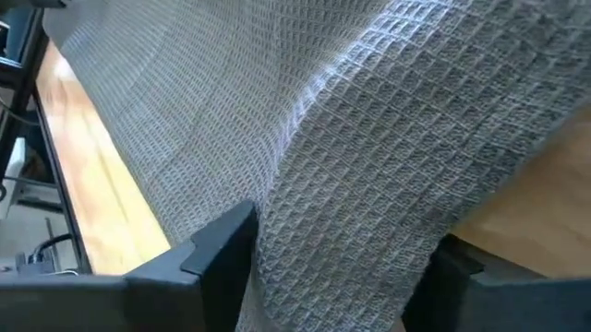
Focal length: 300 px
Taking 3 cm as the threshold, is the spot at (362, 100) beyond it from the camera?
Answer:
yes
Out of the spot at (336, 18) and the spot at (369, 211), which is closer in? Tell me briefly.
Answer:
The spot at (369, 211), by the look of it.
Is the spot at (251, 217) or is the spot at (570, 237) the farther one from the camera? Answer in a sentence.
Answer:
The spot at (251, 217) sits farther back.
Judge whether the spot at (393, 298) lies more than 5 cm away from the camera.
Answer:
yes
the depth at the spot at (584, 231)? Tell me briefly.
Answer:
6.6 cm, roughly.
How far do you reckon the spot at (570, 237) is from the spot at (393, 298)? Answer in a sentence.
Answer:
It comes to 4.2 cm.
